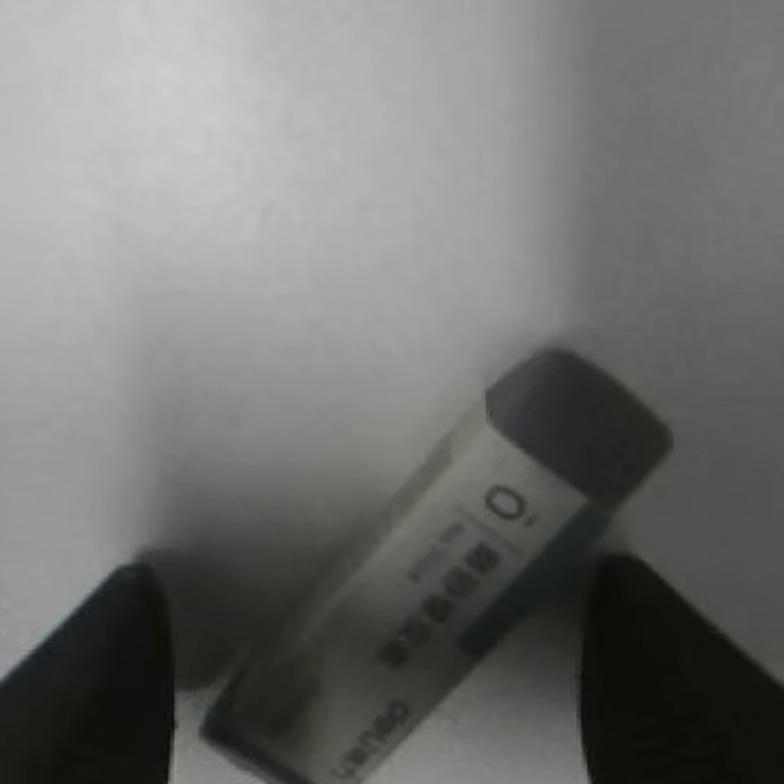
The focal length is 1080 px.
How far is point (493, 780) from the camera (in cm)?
13.0
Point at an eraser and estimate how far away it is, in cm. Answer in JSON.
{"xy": [442, 604], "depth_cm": 11.2}
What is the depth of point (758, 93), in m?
0.100
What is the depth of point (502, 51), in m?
0.099
